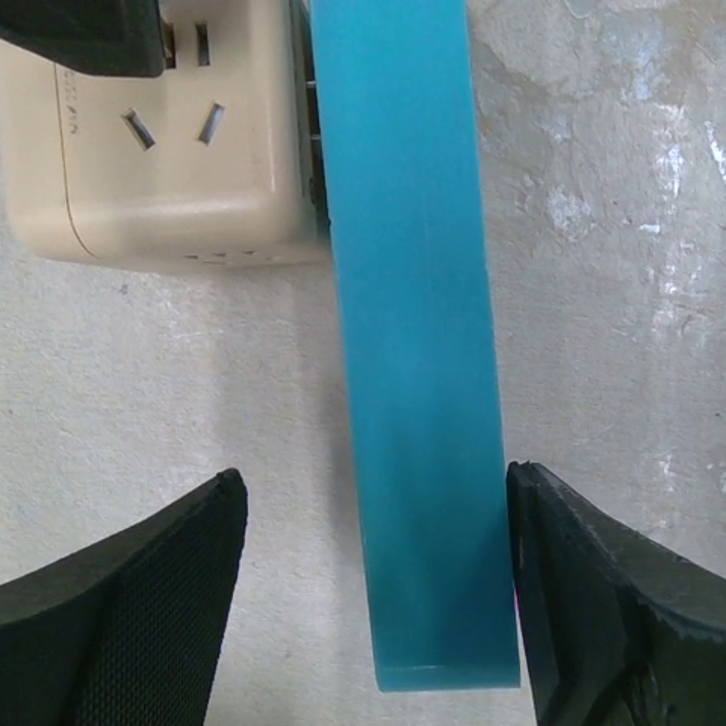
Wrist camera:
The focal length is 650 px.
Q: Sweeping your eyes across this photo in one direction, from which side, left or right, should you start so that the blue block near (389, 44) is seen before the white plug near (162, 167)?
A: Right
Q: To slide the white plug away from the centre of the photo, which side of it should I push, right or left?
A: Right
